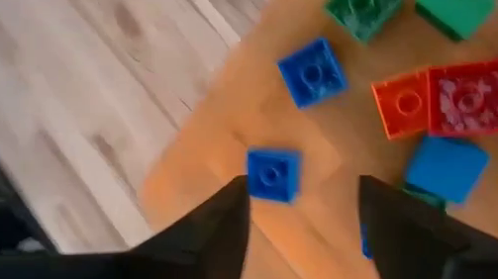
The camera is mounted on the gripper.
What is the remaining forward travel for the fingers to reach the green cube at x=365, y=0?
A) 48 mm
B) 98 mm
B)
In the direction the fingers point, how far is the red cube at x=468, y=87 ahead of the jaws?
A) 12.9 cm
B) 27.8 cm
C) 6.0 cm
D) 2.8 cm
C)
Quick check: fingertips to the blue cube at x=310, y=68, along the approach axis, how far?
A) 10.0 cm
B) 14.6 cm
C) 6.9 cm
A)
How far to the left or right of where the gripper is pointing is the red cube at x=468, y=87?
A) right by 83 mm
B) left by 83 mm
A)
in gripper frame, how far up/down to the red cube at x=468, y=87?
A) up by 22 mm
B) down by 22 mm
A)
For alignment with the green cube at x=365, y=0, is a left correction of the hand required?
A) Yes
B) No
B)
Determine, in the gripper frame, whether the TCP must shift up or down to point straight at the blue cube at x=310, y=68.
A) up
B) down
A)
